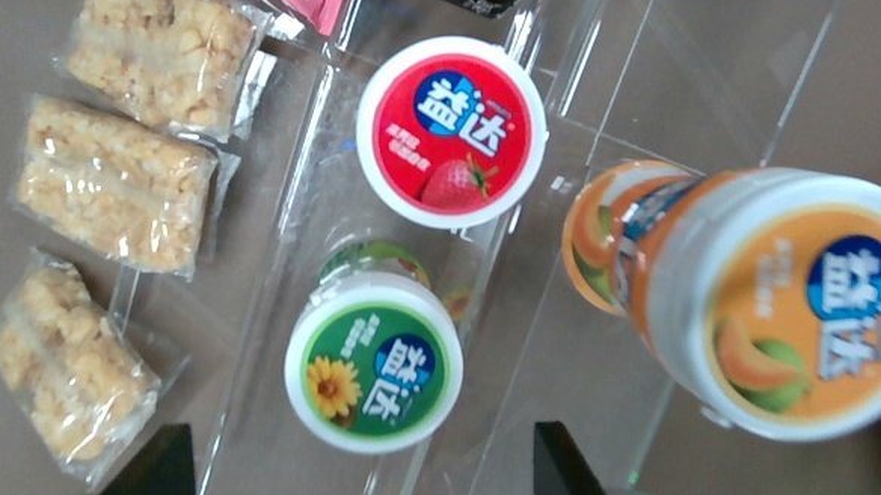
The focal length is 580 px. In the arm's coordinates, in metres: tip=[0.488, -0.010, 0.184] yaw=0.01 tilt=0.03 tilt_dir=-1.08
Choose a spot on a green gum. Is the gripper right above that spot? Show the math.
Green gum: at (373, 364)
Going straight down, the gripper lands at: (372, 391)
Gap right in the image: about 0.000 m
Gap up in the image: about 0.009 m
Image right, in the arm's axes = (cos(yaw), sin(yaw)) = (cos(0.01), sin(0.01)) = (1.000, 0.010)
Image up, in the arm's axes = (-sin(yaw), cos(yaw)) = (-0.010, 1.000)
Move = gap right * image right + gap up * image up = 0.000 * (1.000, 0.010) + 0.009 * (-0.010, 1.000) = (0.000, 0.009) m
New position = tip + move = (0.488, -0.010) + (0.000, 0.009) = (0.488, -0.001) m
Distance to move = sqrt(0.000^2 + 0.009^2) = 0.009 m
Lined up (within 0.02 m)? 0.009 < 0.02, so yes
